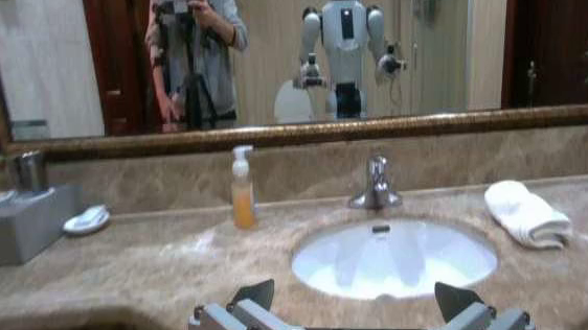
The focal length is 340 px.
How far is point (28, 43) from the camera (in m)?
1.128
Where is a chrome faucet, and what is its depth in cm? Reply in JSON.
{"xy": [379, 197], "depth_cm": 90.9}
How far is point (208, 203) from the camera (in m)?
0.980
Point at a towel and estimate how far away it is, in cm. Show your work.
Position in the image: (539, 227)
Edges: (512, 236), (540, 197)
Size in the image = √((540 - 512)² + (236 - 197)²) = 48 px
True size ≈ 10.0 cm
Depth = focal length × true size / size in the image = 340 × 10.0 / 48 = 70.8 cm
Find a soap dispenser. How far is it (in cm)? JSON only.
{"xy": [242, 185], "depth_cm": 85.5}
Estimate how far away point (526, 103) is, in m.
1.978
